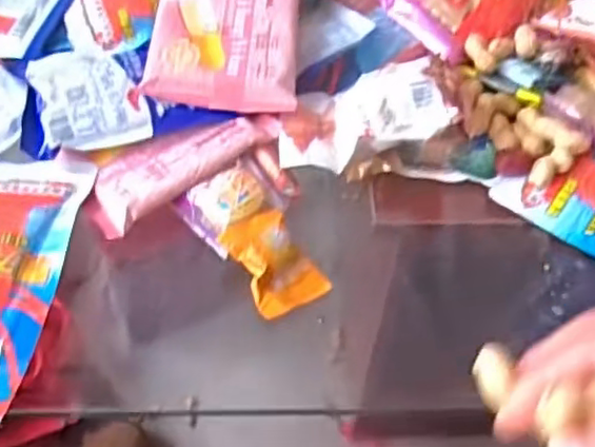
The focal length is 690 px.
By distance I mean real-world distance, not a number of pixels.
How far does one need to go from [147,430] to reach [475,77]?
56.9 cm

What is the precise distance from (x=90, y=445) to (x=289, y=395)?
0.249m

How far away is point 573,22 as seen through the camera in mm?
504

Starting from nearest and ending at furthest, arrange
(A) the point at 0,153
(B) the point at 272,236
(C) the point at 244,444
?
(B) the point at 272,236
(A) the point at 0,153
(C) the point at 244,444

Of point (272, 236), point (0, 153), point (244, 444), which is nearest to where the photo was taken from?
point (272, 236)

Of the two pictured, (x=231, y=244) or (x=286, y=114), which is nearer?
(x=231, y=244)

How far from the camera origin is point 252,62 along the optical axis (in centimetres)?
47.0

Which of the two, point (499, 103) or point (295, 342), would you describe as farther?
point (295, 342)

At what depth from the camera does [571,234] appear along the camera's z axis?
443 millimetres

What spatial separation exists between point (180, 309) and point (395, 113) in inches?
20.57

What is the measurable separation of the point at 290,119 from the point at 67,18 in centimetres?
18.9

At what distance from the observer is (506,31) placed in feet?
1.718

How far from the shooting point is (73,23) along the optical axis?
50.6cm

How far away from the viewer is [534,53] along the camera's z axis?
1.656ft

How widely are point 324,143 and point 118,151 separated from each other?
138mm

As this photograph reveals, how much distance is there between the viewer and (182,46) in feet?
1.544

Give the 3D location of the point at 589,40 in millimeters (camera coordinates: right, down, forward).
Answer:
(205, -129, 491)

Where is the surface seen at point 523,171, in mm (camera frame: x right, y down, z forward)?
(151, -35, 465)

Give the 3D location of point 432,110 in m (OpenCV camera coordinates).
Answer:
(0.084, -0.071, 0.434)

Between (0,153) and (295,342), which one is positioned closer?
(0,153)

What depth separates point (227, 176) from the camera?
1.452ft

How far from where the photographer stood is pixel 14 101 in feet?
1.605

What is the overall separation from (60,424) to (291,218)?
38.5 cm
